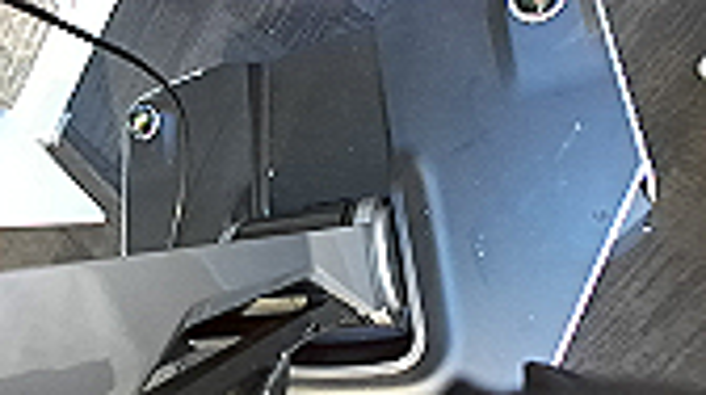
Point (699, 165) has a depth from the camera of 54.5 centimeters.
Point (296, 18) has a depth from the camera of 81.0 centimeters.
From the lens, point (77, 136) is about 101.3 centimeters away.
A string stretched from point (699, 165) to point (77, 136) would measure 136.0 centimeters.
